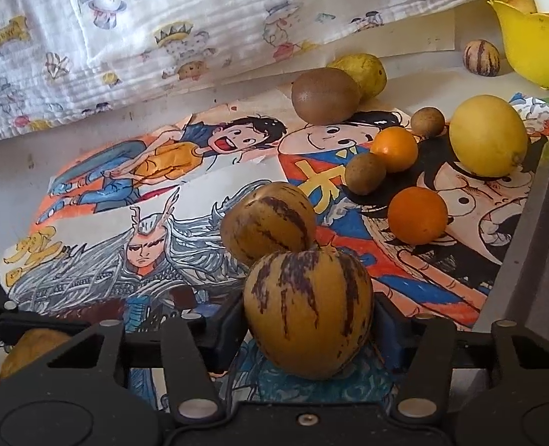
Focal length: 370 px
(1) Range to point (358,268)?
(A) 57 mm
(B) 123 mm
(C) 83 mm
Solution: B
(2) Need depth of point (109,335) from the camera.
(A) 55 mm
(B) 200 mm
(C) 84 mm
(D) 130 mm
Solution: C
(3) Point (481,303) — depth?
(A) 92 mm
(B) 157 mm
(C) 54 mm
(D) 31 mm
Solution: B
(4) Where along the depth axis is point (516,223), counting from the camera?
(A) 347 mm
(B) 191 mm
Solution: B
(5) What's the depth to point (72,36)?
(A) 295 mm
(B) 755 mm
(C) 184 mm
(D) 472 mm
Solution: A
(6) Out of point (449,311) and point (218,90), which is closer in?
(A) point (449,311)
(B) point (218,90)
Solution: A
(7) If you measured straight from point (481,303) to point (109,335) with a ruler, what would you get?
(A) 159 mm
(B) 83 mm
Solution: A
